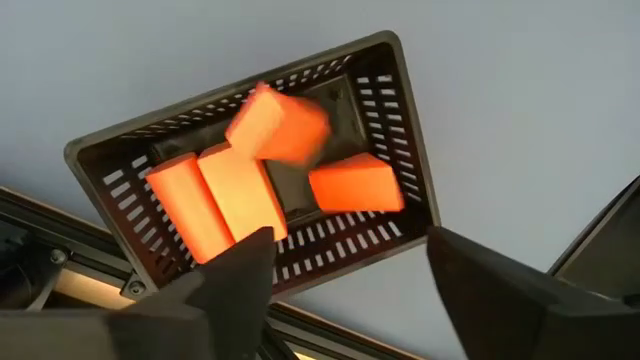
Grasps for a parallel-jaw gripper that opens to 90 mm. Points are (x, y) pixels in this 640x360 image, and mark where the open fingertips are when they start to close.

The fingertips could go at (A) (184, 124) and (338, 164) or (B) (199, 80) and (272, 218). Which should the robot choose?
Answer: B

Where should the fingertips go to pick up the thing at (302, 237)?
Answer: [[227, 69], [286, 214]]

